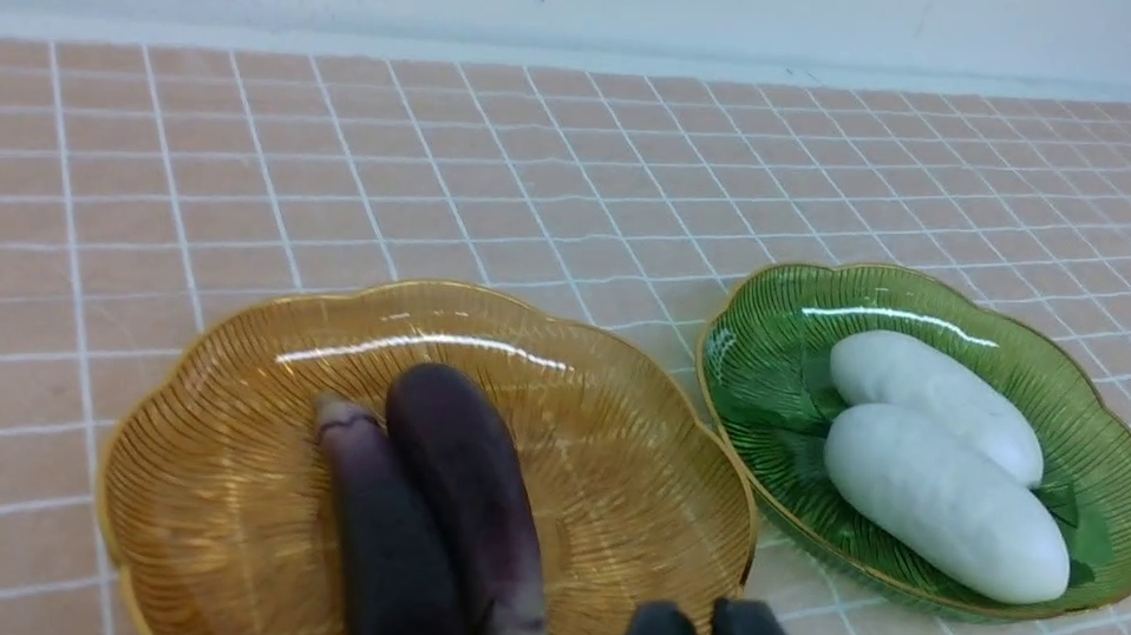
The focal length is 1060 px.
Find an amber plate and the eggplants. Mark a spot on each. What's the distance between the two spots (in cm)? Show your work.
Amber plate: pixel (217, 470), depth ≈ 42.9 cm
Eggplants: pixel (429, 530), depth ≈ 40.8 cm
Difference in the image plane ≈ 9.2 cm
Depth difference = 42.9 - 40.8 = 2.1 cm
Straight-line distance = sqrt(difference in the image plane^2 + depth difference^2) = sqrt(9.2^2 + 2.1^2) = 9.4 cm
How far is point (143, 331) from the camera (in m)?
0.48
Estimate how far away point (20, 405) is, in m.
0.43
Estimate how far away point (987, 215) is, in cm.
83.2
